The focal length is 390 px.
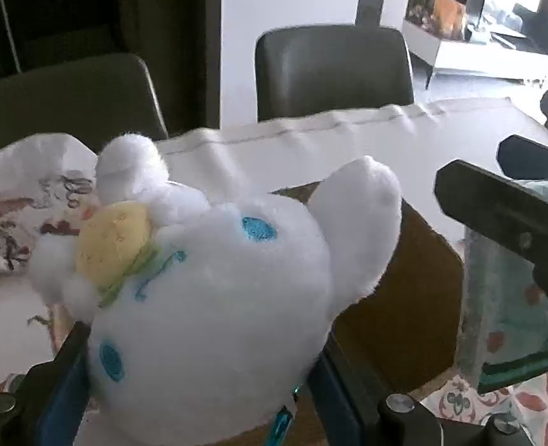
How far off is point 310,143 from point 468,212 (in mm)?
464

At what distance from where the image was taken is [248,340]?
0.273ft

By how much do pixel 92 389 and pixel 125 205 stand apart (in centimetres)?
5.1

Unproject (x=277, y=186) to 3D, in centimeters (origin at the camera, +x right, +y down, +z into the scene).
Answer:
(0.5, -4.5, 48.4)

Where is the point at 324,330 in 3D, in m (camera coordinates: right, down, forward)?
(0.013, 0.027, 0.096)

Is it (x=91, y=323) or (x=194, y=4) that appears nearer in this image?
(x=91, y=323)

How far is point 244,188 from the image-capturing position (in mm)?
475

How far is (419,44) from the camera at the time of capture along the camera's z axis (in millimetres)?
2390

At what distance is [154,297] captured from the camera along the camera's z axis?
8.5 centimetres

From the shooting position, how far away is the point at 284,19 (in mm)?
1334

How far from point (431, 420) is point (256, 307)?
4.7 cm

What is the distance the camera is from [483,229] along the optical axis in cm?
10.5

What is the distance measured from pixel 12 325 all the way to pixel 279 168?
14.61 inches

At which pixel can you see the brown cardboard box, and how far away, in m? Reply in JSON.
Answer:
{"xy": [401, 304], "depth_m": 0.288}

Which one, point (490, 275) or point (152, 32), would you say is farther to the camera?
point (152, 32)

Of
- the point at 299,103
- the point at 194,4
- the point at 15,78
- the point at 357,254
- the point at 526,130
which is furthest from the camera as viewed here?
the point at 194,4

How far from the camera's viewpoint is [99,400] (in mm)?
84

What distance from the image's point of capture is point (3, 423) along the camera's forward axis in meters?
0.055
